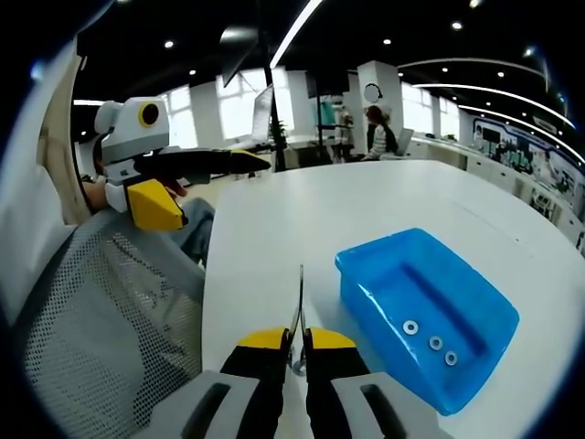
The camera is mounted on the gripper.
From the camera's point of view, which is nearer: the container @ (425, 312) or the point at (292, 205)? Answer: It looks like the container @ (425, 312) is nearer.
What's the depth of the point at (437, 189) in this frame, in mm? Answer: The depth is 448mm.
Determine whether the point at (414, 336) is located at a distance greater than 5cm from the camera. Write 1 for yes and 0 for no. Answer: 1
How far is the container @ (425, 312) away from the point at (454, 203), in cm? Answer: Looks like 38.6cm.
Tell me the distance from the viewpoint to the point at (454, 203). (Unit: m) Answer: I'd estimate 0.367m.
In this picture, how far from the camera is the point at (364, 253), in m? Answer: Depth: 0.182m.
